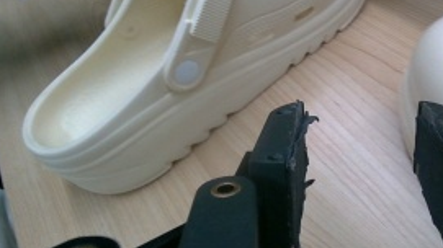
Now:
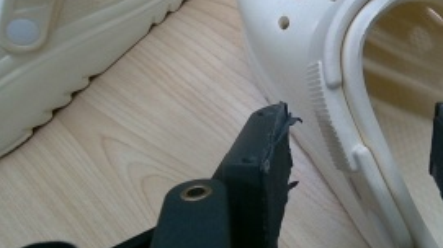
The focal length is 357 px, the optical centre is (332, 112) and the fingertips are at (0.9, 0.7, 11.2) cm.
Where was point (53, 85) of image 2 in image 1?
[197, 121]
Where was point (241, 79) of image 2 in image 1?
[387, 142]
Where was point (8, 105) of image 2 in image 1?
[160, 139]
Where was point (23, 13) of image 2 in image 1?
[191, 56]
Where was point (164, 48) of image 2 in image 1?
[301, 92]
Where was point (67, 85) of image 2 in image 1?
[209, 122]
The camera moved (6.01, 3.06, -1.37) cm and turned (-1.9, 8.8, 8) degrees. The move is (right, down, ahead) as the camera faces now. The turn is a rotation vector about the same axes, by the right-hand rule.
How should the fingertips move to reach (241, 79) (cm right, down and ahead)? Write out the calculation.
In image 1: (387, 142)
Lens distortion: small
Corrected for the turn = (387, 142) rotated by (1.9, -8.8, -8) degrees = (335, 126)
Disparity in x = 335 − 241 = 94 px
Pixels from centre = 335 − 332 = 3 px
Depth = (focal length × move right − pixels from centre × move ahead) ÷ disparity = (357 × 6.01 − 3 × (-1.37)) ÷ 94 = (2145.57 − (-4.11)) ÷ 94 = 2149.68 ÷ 94 = 22.9 cm
Right of the camera = (x − centre x) × depth ÷ focal length = (241 − 332) × 22.9 ÷ 357 = -5.8 cm
Down from the camera = (y − centre y) × depth ÷ focal length = (79 − 112) × 22.9 ÷ 357 = -2.1 cm
Offset = (right, down, depth) − fingertips = (-5.8, -2.1, 22.9) − (0.9, 0.7, 11.2) = (-6.7, -2.8, 11.7) cm
Between the fingers? no
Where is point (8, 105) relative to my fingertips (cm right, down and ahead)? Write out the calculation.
In image 1: (160, 139)
Lens distortion: small
Corrected for the turn = (160, 139) rotated by (1.9, -8.8, -8) degrees = (93, 159)
Disparity in x = 93 − 8 = 85 px
Pixels from centre = 93 − 332 = -239 px
Depth = (focal length × move right − pixels from centre × move ahead) ÷ disparity = (357 × 6.01 − (-239) × (-1.37)) ÷ 85 = (2145.57 − 327.43) ÷ 85 = 1818.14 ÷ 85 = 21.4 cm
Right of the camera ≈ -19.6 cm
Down from the camera ≈ -0.4 cm
Offset = (right, down, depth) − fingertips = (-19.6, -0.4, 21.4) − (0.9, 0.7, 11.2) = (-20.5, -1.1, 10.2) cm
Between the fingers? no
